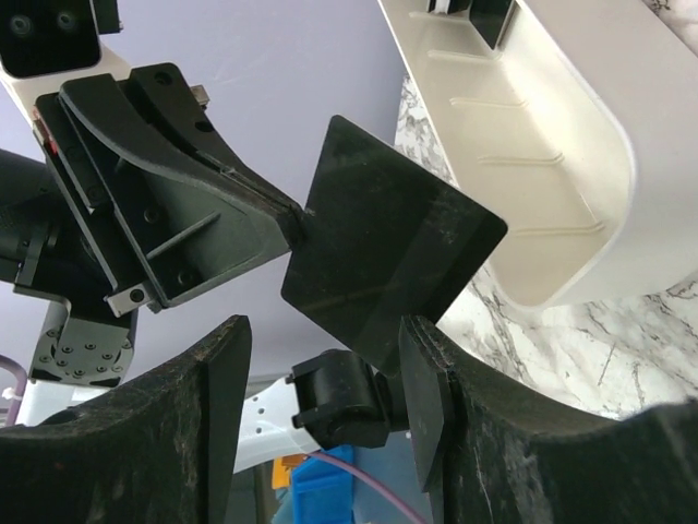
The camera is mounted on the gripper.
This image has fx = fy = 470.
Give your best guess for how wide the dark glossy card seen at 394,250 is. In millimeters, please. Number only.
Answer: 54
Depth to the dark glossy card seen at 394,250, please. In millimeters, please. Number only.
Answer: 145
